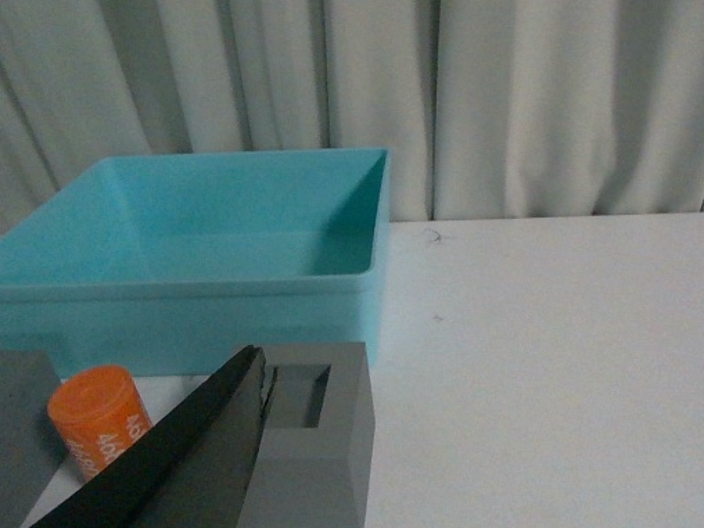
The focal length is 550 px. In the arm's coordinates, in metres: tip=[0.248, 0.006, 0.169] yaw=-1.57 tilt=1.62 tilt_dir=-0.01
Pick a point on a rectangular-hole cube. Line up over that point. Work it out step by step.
Rectangular-hole cube: at (309, 441)
Where the gripper would land: below the image
Error right in the image ~ -0.073 m
Error up in the image ~ 0.131 m
Image right, in the arm's axes = (cos(yaw), sin(yaw)) = (cos(-1.57), sin(-1.57)) = (0.001, -1.000)
Image up, in the arm's axes = (-sin(yaw), cos(yaw)) = (1.000, 0.001)
Move = error right * image right + error up * image up = -0.073 * (0.001, -1.000) + 0.131 * (1.000, 0.001) = (0.131, 0.073) m
New position = tip + move = (0.248, 0.006) + (0.131, 0.073) = (0.379, 0.079) m
Distance to move = sqrt(0.131**2 + 0.073**2) = 0.150 m
Lined up before the move (within 0.02 m)? 0.150 >= 0.02, so no
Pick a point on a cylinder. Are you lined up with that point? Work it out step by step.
Cylinder: at (103, 421)
Where the gripper would land: below the image
Error right in the image ~ -0.196 m
Error up in the image ~ 0.148 m
Image right, in the arm's axes = (cos(yaw), sin(yaw)) = (cos(-1.57), sin(-1.57)) = (0.001, -1.000)
Image up, in the arm's axes = (-sin(yaw), cos(yaw)) = (1.000, 0.001)
Move = error right * image right + error up * image up = -0.196 * (0.001, -1.000) + 0.148 * (1.000, 0.001) = (0.148, 0.196) m
New position = tip + move = (0.248, 0.006) + (0.148, 0.196) = (0.396, 0.202) m
Distance to move = sqrt(0.148**2 + 0.196**2) = 0.246 m
Lined up (within 0.02 m)? 0.246 >= 0.02, so no
